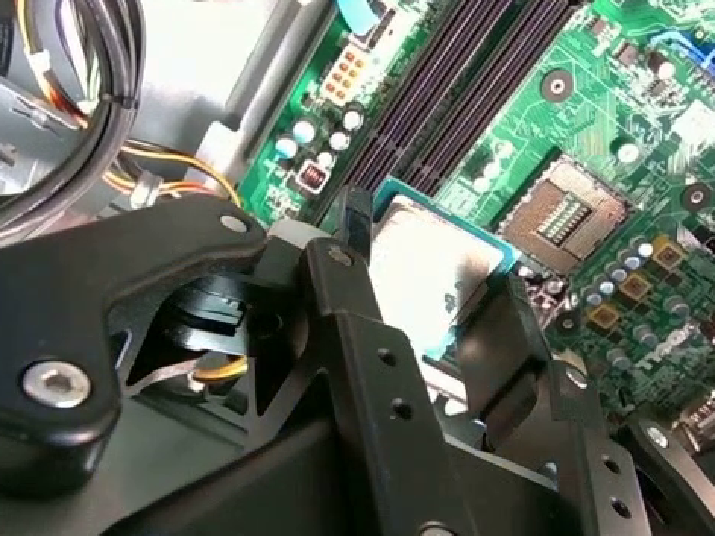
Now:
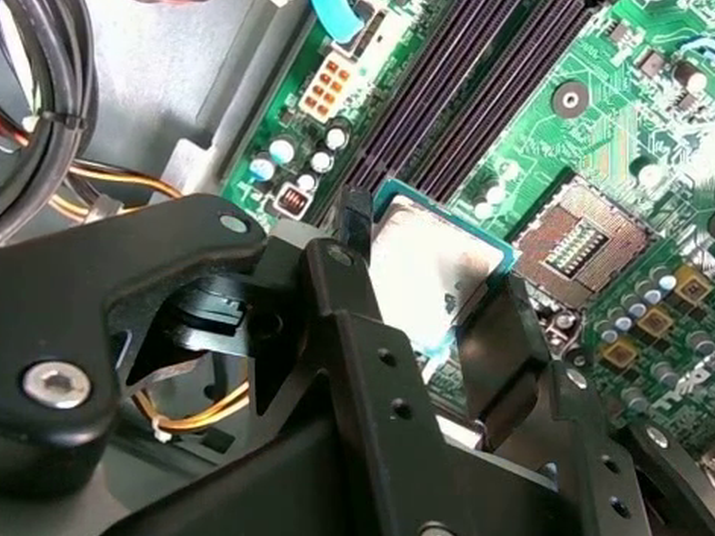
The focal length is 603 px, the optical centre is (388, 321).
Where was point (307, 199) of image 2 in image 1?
[325, 175]
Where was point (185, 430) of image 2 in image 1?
[217, 380]
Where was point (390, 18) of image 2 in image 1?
[400, 15]
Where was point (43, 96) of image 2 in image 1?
[102, 82]
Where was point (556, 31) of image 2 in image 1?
[544, 25]
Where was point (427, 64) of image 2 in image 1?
[431, 55]
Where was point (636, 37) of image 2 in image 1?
[614, 31]
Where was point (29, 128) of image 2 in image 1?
[86, 110]
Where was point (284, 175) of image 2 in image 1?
[305, 154]
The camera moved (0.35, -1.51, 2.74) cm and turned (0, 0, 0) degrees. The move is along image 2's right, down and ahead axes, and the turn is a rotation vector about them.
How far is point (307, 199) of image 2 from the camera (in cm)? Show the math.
Match in image 1: (325, 175)
Lens distortion: small
Without the rotation = (325, 175) rotated by (0, 0, 0) degrees = (325, 175)
Parallax in y = 175 − 199 = -24 px
Pixels from centre = 175 − 321 = -146 px
Depth = (focal length × move down − pixels from centre × move ahead) / parallax = (603 × (-1.51) − (-146) × 2.74) / (-24) = (-910.53 − (-400.04)) / (-24) = -510.49 / (-24) = 21.3 cm
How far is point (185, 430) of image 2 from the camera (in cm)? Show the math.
Match in image 1: (217, 380)
Lens distortion: small
Without the rotation = (217, 380) rotated by (0, 0, 0) degrees = (217, 380)
Parallax in y = 380 − 430 = -50 px
Pixels from centre = 380 − 321 = 59 px
Depth = (focal length × move down − pixels from centre × move ahead) / parallax = (603 × (-1.51) − 59 × 2.74) / (-50) = (-910.53 − 161.66) / (-50) = -1072.19 / (-50) = 21.4 cm
